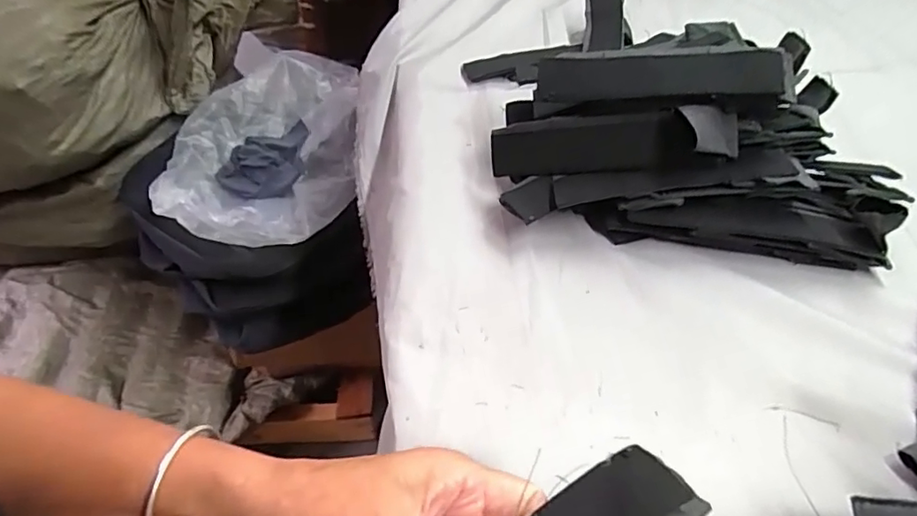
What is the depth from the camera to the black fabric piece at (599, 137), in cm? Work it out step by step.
Edge pixels: (491, 150), (738, 131)
Real span parallel to the image plane ≈ 20.4 cm
Apparent span = √((738 - 491)² + (150 - 131)²) = 248 px
Focal length ≈ 560 px
Depth = focal length × real span / apparent span = 560 × 20.4 / 248 = 46.1 cm
